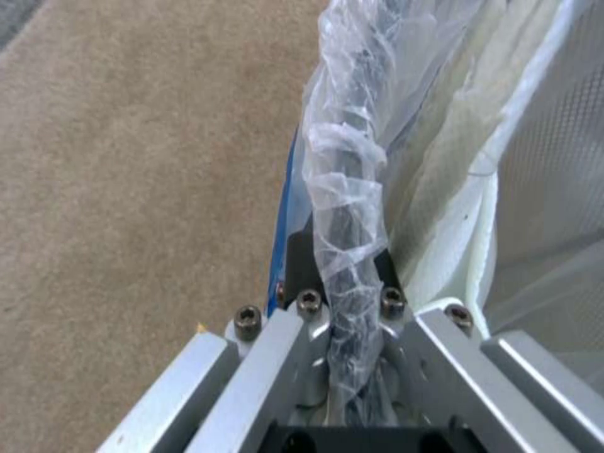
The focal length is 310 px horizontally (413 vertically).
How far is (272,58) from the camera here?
388mm

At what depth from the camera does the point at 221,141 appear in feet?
1.17

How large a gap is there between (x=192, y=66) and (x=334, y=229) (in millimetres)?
342

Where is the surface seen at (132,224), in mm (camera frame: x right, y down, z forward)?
(-177, -4, 319)

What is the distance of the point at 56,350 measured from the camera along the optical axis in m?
0.28

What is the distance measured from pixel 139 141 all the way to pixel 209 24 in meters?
0.15

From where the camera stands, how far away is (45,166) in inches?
12.80

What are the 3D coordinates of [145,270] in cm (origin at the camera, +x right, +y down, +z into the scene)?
(-15.8, 3.1, 30.8)

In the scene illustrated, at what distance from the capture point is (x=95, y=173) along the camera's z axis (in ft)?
1.08

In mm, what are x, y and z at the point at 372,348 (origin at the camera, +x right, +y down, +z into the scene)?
(23, 29, 98)

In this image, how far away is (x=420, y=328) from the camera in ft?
0.28

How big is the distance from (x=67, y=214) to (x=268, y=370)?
33.9 cm

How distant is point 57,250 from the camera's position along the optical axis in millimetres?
304

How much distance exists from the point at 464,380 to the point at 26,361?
0.36 meters

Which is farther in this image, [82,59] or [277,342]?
[82,59]

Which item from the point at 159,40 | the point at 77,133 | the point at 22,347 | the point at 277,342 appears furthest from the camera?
the point at 159,40

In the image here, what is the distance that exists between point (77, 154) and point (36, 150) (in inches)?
1.70

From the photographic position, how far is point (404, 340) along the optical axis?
9.2cm

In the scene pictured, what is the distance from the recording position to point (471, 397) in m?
0.07

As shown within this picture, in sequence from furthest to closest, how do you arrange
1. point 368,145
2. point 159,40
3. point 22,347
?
point 159,40, point 22,347, point 368,145

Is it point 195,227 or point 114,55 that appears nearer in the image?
point 195,227

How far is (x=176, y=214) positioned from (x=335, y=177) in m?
0.27

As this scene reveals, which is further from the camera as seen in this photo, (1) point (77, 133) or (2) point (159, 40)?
(2) point (159, 40)
